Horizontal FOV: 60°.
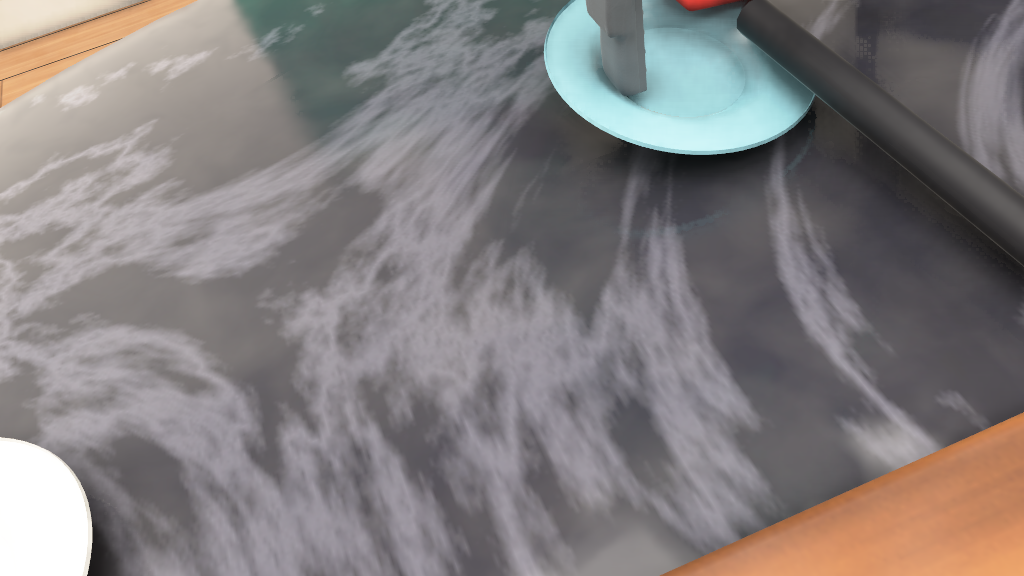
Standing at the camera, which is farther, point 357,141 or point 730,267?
point 357,141

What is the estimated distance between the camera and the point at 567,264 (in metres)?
0.316

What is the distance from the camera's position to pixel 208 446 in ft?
0.953

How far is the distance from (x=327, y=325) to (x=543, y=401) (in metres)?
0.087

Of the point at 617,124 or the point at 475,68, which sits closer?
the point at 617,124

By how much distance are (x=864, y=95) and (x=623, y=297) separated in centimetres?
11.3

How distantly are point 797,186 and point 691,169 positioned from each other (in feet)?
0.130

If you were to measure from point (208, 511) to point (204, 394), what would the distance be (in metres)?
0.046

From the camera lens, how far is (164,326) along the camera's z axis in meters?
0.329

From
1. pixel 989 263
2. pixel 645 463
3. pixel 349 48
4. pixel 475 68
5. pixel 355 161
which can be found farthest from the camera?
pixel 349 48

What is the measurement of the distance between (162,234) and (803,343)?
0.254 metres

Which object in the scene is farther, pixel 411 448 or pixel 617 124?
pixel 617 124

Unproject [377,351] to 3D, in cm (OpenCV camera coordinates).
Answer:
(-4.6, 2.2, 30.5)

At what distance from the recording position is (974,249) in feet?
0.956

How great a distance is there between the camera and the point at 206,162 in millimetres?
390

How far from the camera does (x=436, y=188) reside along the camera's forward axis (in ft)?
1.162

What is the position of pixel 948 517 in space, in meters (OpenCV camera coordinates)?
(0.111, 0.058, 0.224)

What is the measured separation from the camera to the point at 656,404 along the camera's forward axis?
0.896 ft

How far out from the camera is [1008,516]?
22.1 centimetres

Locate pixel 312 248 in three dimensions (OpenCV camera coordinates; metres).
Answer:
(-0.078, -0.015, 0.343)

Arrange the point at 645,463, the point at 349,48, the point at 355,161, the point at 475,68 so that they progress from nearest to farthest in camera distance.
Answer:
1. the point at 645,463
2. the point at 355,161
3. the point at 475,68
4. the point at 349,48

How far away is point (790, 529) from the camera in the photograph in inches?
9.00

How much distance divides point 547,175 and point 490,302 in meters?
0.066
